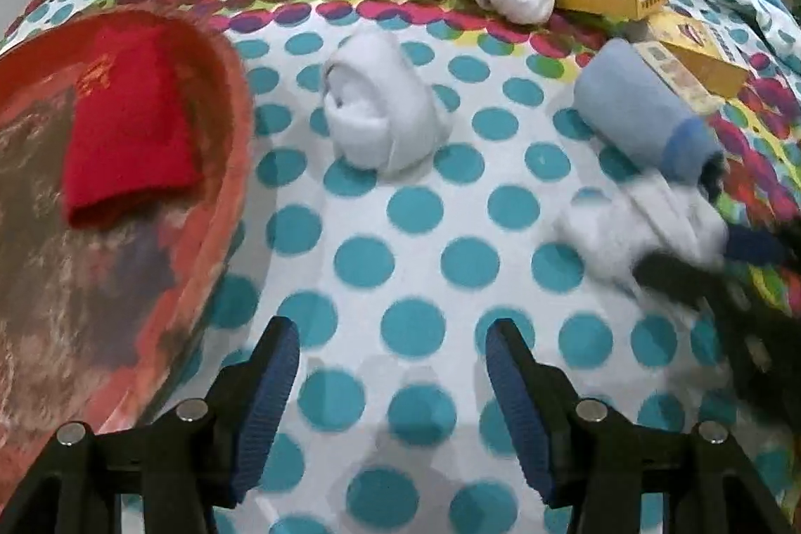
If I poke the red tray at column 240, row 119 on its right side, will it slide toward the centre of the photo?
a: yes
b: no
b

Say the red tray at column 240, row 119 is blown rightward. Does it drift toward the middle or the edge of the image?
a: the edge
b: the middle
b

